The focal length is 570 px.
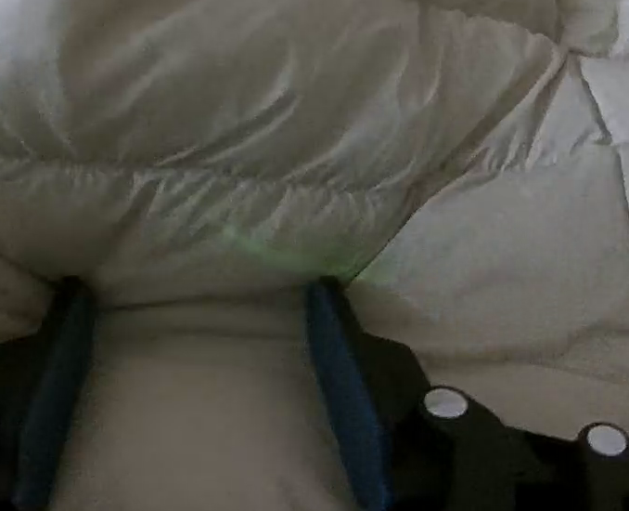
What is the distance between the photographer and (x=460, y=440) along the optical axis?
7.7 centimetres

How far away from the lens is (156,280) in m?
0.108

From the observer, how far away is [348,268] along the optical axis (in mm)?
120

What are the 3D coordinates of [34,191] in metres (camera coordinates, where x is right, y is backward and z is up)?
(-0.050, -0.094, 0.011)

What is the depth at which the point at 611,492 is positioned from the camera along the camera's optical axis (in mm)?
68

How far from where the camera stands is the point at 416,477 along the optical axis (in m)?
0.076

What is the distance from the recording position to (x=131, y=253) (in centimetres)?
10.4

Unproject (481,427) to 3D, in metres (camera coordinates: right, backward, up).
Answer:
(0.025, -0.080, -0.026)

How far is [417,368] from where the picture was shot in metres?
0.095

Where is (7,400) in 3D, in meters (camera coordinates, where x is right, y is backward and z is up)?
(-0.044, -0.074, -0.023)

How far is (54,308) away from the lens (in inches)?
3.83

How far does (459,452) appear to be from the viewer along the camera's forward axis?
7.5cm
